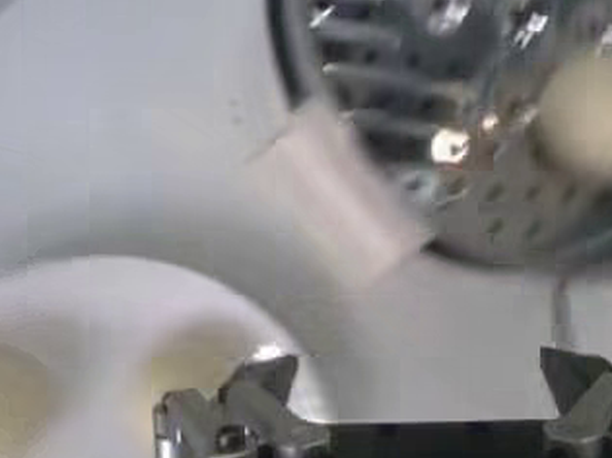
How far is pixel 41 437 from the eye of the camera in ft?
1.535

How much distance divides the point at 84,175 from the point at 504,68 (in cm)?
29.6

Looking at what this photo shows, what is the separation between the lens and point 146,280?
459 millimetres

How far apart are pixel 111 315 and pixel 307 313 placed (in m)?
0.139

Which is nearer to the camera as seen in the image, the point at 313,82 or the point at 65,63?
the point at 313,82

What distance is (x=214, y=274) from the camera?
488 mm

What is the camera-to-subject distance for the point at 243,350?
0.476m

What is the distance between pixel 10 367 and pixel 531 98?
1.250ft

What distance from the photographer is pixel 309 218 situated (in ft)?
0.983

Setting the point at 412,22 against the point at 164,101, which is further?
the point at 164,101

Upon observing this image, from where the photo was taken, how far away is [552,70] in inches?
14.35

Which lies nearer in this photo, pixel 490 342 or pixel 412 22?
pixel 412 22

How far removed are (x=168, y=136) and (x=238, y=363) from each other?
0.172 m

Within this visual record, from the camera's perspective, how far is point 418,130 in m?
0.354

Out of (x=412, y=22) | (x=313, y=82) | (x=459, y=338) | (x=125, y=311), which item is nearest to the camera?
(x=313, y=82)

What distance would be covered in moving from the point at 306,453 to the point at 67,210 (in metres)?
0.369

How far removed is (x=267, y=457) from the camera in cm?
15.5

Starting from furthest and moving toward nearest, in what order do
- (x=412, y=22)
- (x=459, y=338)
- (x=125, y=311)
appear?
1. (x=459, y=338)
2. (x=125, y=311)
3. (x=412, y=22)

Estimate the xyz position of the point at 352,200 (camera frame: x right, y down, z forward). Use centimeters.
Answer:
(2.2, -1.3, 29.5)

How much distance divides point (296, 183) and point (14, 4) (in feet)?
0.949

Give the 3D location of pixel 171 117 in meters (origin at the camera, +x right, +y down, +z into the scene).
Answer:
(-0.095, -0.081, 0.483)

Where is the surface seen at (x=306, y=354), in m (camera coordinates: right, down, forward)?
(0.001, 0.096, 0.498)

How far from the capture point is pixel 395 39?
0.350 metres
